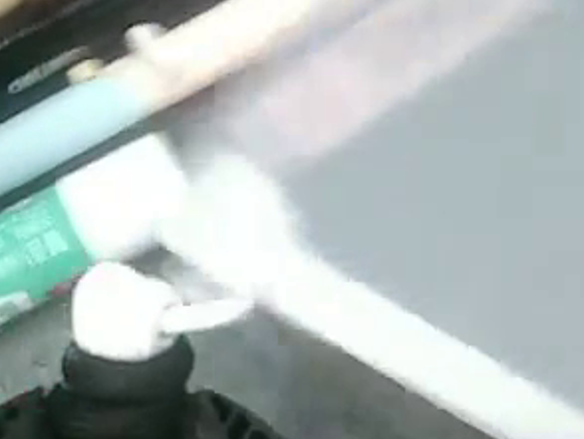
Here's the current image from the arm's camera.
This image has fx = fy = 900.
Input: depth of the point at <310, 227>
No need to be exact.
Output: 18 centimeters
Input: Please tell me the depth of the point at <88, 243> as seen from the camera. No need to be exact.
Output: 16 centimeters
Input: Which one is deeper in the image, the point at <124, 318> or the point at <298, 356>?
Output: the point at <298, 356>
Input: For this image, determine the depth of the point at <197, 50>. No need to be exact.
Output: 16 centimeters
Input: Give the depth of the point at <48, 338> relative to the camera. No need to be exact.
Output: 18 centimeters
Input: Give an estimate of the distance between the point at <88, 243> and the point at <277, 100>. No need to be exact.
Output: 5 centimeters
Input: Where along the depth axis is the point at <277, 100>, counting from the camera? No need to be exact.
Output: 18 centimeters
